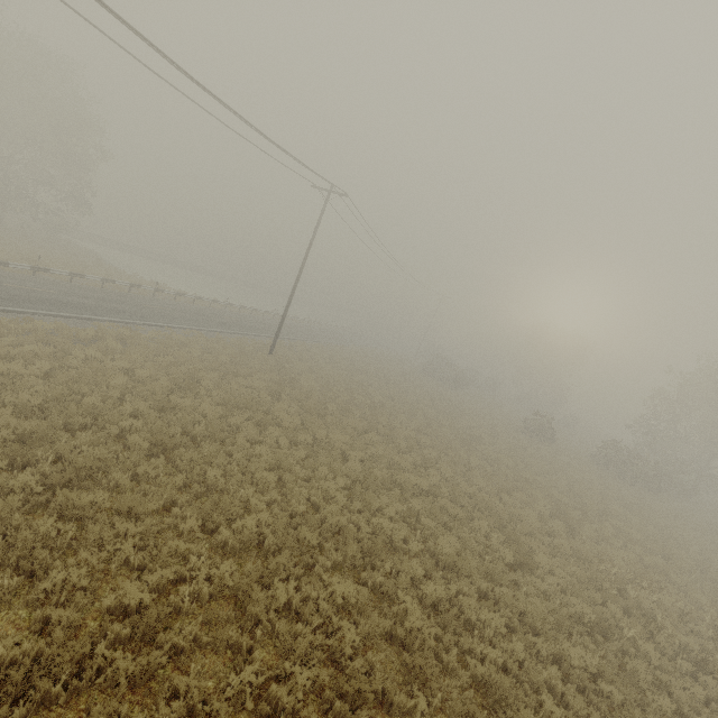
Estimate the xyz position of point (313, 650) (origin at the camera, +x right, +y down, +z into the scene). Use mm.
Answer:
(-818, 5239, 6461)

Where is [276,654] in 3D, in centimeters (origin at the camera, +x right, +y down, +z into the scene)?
(-144, 515, 625)

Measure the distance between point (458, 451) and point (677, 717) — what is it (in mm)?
12170

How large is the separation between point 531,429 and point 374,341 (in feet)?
108

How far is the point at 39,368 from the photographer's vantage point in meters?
11.9

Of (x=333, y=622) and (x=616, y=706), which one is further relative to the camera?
(x=616, y=706)

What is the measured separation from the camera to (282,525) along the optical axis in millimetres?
8805

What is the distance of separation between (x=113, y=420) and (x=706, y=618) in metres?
20.2

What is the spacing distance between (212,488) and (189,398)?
4.92m

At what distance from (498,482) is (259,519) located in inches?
526

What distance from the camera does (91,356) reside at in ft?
47.5

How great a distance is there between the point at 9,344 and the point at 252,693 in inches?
561

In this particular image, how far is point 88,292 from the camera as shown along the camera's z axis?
22.7 m

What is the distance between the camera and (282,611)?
707 centimetres

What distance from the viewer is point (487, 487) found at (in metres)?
16.7

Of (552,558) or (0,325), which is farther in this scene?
(0,325)

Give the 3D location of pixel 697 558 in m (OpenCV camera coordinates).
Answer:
(17.19, 10.12, 18.25)

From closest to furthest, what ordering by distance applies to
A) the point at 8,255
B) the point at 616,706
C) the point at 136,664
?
the point at 136,664
the point at 616,706
the point at 8,255

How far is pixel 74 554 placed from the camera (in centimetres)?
660

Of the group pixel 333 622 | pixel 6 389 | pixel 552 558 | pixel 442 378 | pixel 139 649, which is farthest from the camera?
pixel 442 378

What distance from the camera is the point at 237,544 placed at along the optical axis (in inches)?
309

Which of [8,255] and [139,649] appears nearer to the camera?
[139,649]
